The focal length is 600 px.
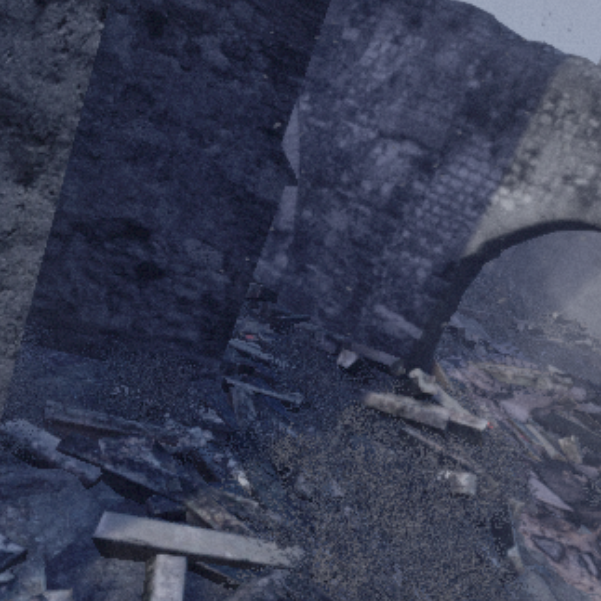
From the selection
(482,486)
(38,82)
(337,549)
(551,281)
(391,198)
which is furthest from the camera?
(551,281)

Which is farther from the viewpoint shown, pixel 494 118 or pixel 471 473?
pixel 494 118

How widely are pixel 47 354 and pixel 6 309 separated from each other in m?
3.46

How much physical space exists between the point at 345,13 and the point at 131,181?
4190 mm

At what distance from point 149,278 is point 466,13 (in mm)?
4637

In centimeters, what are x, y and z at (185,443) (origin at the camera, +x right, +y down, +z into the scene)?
(-86, 109, 452)

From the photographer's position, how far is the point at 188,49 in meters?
4.83

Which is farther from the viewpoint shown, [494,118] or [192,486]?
[494,118]

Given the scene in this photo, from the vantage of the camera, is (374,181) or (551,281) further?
(551,281)

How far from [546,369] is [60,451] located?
9049 mm

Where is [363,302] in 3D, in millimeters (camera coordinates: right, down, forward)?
(821, 41, 7512)

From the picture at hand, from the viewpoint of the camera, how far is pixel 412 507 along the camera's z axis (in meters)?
4.59

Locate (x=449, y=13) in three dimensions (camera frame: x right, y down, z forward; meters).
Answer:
(1.73, -3.26, 6.93)

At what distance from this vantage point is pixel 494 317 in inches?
566

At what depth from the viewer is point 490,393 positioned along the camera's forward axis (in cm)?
906

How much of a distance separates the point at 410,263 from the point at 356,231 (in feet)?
2.91

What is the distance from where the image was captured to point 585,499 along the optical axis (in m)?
6.54

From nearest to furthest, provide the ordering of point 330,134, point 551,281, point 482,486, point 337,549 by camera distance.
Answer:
point 337,549
point 482,486
point 330,134
point 551,281

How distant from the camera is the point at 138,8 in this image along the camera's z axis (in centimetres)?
464

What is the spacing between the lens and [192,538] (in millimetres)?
3526

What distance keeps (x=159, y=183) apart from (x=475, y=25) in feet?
13.5

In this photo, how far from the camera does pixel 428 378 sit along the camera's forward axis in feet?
21.0

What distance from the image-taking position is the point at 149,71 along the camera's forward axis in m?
4.81
